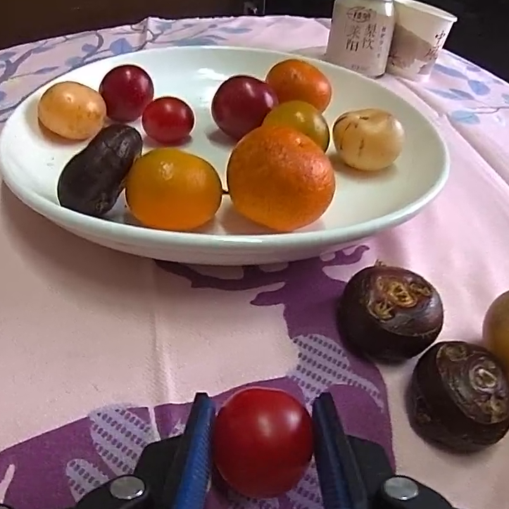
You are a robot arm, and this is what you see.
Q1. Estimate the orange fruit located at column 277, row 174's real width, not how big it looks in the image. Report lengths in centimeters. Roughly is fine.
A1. Roughly 4 cm.

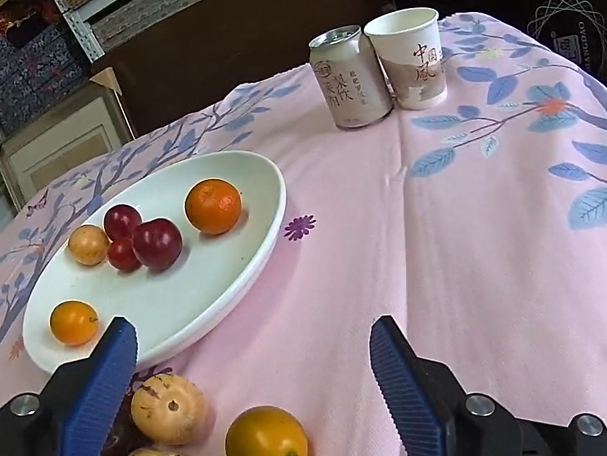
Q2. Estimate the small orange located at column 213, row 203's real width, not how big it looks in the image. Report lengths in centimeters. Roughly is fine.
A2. Roughly 4 cm.

